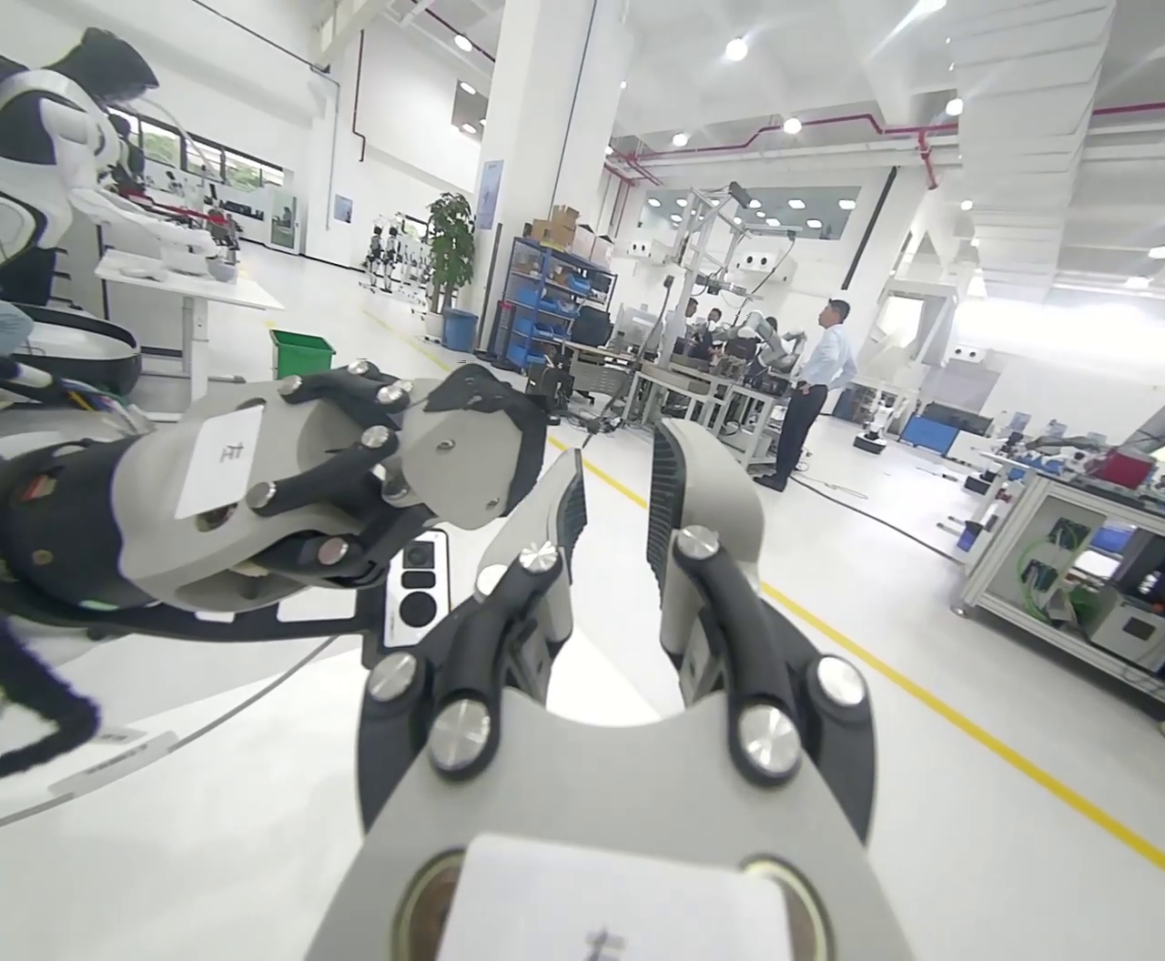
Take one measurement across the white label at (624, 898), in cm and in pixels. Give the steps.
Physical size ≈ 3.4 cm
Endpoints: (455, 898), (782, 898)
Size in the image = 782 − 455 = 327 px
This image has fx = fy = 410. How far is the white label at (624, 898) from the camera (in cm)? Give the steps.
Depth = focal length × physical size ÷ size in the image = 410 × 3.4 ÷ 327 = 4.3 cm
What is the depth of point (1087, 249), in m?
4.983
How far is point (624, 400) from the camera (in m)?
4.499
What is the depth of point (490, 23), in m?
5.433
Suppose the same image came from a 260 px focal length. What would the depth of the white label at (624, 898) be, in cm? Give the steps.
Depth = focal length × physical size ÷ size in the image = 260 × 3.4 ÷ 327 = 2.7 cm
